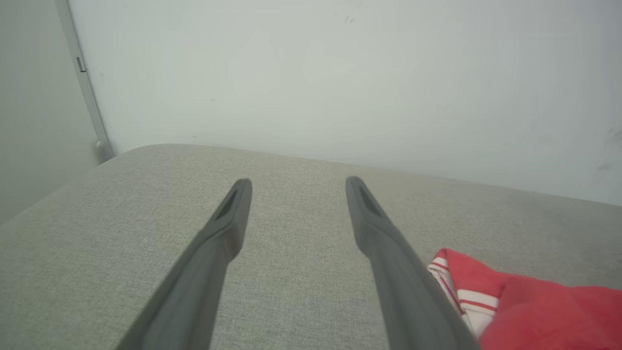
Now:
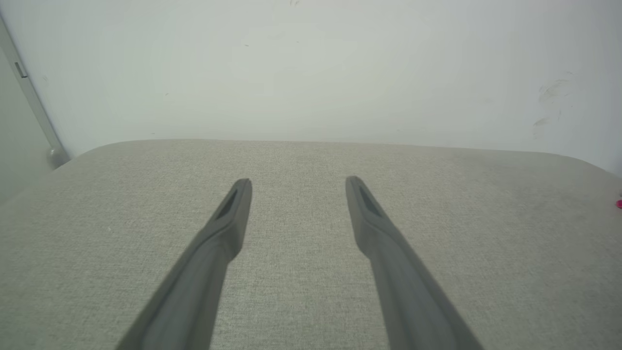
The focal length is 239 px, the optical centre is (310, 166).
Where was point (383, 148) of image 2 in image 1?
[430, 181]
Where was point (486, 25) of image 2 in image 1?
[552, 59]
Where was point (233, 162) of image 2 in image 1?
[272, 180]
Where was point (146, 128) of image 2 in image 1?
[187, 131]
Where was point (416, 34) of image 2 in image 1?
[473, 62]
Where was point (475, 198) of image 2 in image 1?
[538, 255]
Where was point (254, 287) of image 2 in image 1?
[291, 334]
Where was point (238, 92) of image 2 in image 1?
[281, 105]
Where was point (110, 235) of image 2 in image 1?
[146, 247]
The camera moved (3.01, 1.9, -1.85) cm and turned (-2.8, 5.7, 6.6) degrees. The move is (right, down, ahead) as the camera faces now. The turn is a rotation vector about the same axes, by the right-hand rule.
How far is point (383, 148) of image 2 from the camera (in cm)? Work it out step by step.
In image 1: (430, 181)
Lens distortion: small
With the camera's turn undone = (430, 181) rotated by (2.8, -5.7, -6.6) degrees = (402, 157)
Disparity in x = 402 - 383 = 19 px
Pixels from centre = 402 - 310 = 92 px
Depth = (focal length × move right - pixels from centre × move ahead) / disparity = (239 × 3.01 - 92 × (-1.85)) / 19 = (719.39 - (-170.2)) / 19 = 889.59 / 19 = 46.8 cm
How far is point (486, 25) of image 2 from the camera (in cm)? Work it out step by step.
In image 1: (552, 59)
Lens distortion: too large to triangulate
Estimated depth ≈ 55.7 cm
